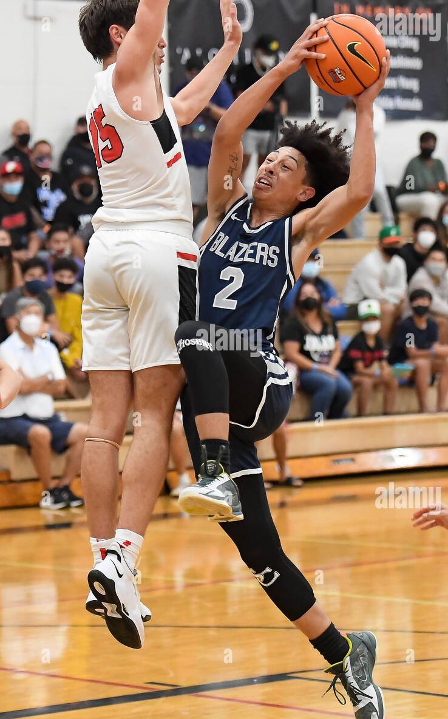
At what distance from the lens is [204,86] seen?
473 centimetres

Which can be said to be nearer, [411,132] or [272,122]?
[272,122]

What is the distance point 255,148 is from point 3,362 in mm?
9443

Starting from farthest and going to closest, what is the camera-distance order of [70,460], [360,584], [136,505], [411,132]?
[411,132]
[70,460]
[360,584]
[136,505]

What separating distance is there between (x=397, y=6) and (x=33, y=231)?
6.69 metres

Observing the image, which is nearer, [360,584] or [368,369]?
[360,584]

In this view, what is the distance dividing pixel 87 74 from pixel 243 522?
1105 centimetres

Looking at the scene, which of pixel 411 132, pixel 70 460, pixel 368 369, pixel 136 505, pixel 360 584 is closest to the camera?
pixel 136 505

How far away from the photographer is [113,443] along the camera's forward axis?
4.39 m

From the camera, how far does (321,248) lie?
14.3 meters

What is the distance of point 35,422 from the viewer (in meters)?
10.5

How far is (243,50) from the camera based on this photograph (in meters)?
14.9

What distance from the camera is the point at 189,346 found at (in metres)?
4.11

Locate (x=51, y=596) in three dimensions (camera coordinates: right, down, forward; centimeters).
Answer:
(-100, 138, 736)

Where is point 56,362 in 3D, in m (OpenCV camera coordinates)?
(-1.42, 0.02, 10.72)

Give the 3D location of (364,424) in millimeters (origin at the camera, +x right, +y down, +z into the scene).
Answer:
(1372, 631, 12358)

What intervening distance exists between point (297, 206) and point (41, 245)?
25.0 feet

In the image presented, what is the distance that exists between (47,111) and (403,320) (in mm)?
4732

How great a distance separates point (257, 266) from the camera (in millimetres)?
4467

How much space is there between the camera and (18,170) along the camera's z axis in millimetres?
12695

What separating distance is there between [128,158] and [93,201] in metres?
8.66

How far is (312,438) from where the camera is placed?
1207 centimetres

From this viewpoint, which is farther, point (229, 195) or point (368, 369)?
point (368, 369)
